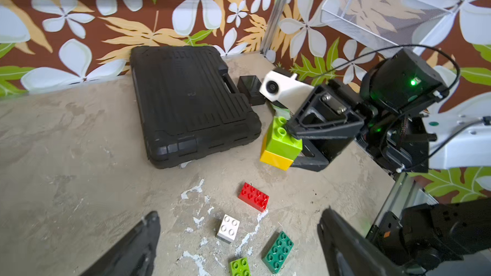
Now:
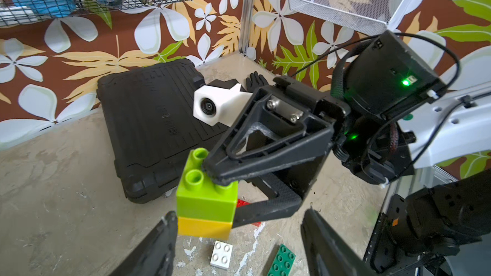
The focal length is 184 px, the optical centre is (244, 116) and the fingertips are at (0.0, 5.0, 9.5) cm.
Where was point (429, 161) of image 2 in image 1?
[444, 162]
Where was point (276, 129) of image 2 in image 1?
[325, 115]
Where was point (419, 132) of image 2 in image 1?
[441, 134]
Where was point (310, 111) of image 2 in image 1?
[351, 108]
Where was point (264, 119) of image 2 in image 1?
[318, 107]
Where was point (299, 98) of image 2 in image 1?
[344, 98]
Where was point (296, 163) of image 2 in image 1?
[335, 137]
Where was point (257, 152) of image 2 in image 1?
[316, 126]
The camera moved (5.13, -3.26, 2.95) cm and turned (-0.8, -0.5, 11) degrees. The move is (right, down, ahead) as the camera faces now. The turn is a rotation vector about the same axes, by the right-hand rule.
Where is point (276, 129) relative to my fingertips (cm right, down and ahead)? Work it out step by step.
Match in image 1: (325, 115)
Lens distortion: small
Corrected for the turn = (325, 115) rotated by (0.8, 0.5, -11) degrees = (325, 97)
Parallax in x = 325 − 276 = 49 px
Pixels from centre = 325 − 244 = 81 px
Depth = (focal length × move right − pixels from centre × move ahead) ÷ parallax = (184 × 5.13 − 81 × 2.95) ÷ 49 = (943.92 − 238.95) ÷ 49 = 704.97 ÷ 49 = 14.4 cm
Right of the camera = (x − centre x) × depth ÷ focal length = (276 − 244) × 14.4 ÷ 184 = 2.5 cm
Down from the camera = (y − centre y) × depth ÷ focal length = (129 − 116) × 14.4 ÷ 184 = 1.0 cm
Offset = (right, down, depth) − fingertips = (2.5, 1.0, 14.4) − (0.0, 5.0, 9.5) = (2.5, -4.0, 4.9) cm
Between the fingers? no
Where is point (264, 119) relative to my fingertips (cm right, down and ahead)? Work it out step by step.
Match in image 1: (318, 107)
Lens distortion: small
Corrected for the turn = (318, 107) rotated by (0.8, 0.5, -11) degrees = (317, 90)
Parallax in x = 317 − 264 = 53 px
Pixels from centre = 317 − 244 = 73 px
Depth = (focal length × move right − pixels from centre × move ahead) ÷ parallax = (184 × 5.13 − 73 × 2.95) ÷ 53 = (943.92 − 215.35) ÷ 53 = 728.57 ÷ 53 = 13.7 cm
Right of the camera = (x − centre x) × depth ÷ focal length = (264 − 244) × 13.7 ÷ 184 = 1.5 cm
Down from the camera = (y − centre y) × depth ÷ focal length = (119 − 116) × 13.7 ÷ 184 = 0.2 cm
Offset = (right, down, depth) − fingertips = (1.5, 0.2, 13.7) − (0.0, 5.0, 9.5) = (1.5, -4.8, 4.2) cm
Between the fingers? no
